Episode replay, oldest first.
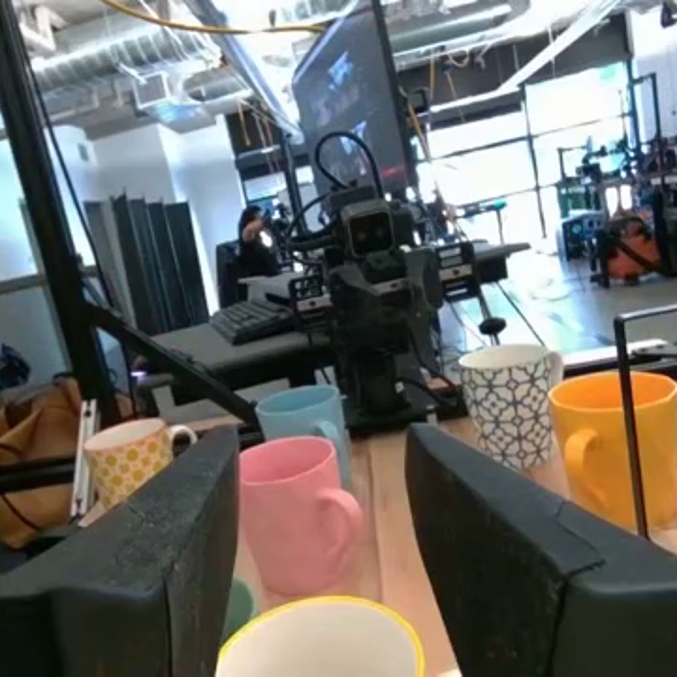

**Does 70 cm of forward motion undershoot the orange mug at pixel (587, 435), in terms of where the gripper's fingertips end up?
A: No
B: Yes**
A

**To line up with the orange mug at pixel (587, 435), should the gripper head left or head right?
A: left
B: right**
B

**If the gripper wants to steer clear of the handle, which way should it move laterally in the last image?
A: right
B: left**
B

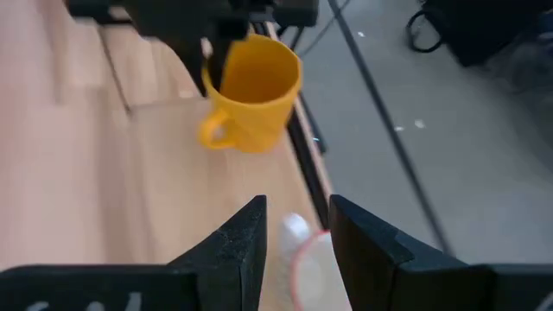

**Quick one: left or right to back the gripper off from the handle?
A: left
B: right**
B

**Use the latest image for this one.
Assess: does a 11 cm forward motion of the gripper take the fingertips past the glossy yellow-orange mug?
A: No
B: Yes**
A

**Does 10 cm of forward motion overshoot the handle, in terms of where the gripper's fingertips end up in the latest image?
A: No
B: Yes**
A

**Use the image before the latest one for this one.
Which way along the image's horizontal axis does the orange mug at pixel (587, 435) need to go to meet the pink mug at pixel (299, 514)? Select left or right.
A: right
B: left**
B

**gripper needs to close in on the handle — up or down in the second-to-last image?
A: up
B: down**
B

